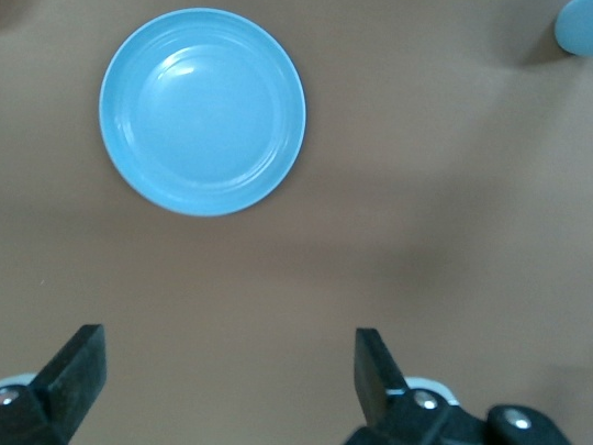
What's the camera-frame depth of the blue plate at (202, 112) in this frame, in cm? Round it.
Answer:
It's about 43 centimetres away.
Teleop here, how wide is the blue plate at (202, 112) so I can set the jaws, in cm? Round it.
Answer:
About 20 centimetres.
